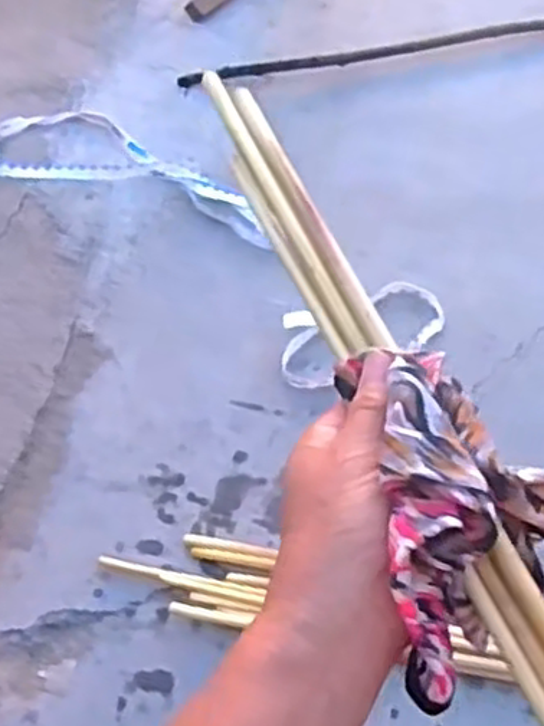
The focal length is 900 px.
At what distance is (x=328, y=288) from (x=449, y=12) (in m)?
0.98

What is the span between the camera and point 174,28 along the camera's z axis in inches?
48.63

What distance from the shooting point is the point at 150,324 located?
3.238 feet

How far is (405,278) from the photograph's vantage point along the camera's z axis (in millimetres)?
1013

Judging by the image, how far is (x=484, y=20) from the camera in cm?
122.3

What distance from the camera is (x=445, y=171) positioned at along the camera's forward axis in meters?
1.10

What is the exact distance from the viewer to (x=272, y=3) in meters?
1.27

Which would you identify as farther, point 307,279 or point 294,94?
point 294,94

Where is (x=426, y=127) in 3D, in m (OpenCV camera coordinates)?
(0.200, -0.304, 1.136)

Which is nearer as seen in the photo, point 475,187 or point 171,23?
point 475,187

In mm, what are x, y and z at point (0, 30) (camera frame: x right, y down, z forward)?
(-403, -494, 1321)

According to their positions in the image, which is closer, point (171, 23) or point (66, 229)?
point (66, 229)

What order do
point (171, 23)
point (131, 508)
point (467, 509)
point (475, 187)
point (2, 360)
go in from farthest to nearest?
1. point (171, 23)
2. point (475, 187)
3. point (2, 360)
4. point (131, 508)
5. point (467, 509)

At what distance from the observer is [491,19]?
122.6cm

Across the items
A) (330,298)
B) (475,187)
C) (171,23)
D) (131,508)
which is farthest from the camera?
(171,23)

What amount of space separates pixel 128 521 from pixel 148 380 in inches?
5.99

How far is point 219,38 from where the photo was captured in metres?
1.23

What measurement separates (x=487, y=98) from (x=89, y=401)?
643mm

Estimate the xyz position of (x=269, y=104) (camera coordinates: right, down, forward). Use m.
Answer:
(-0.003, -0.338, 1.154)

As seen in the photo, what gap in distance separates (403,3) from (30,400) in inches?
30.61

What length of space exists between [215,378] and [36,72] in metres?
0.60

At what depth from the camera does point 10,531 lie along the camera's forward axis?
87.3cm

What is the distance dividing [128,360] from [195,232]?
176mm
